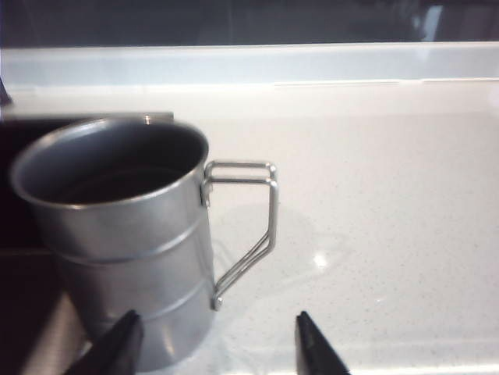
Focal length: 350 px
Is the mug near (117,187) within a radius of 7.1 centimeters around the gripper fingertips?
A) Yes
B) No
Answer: B
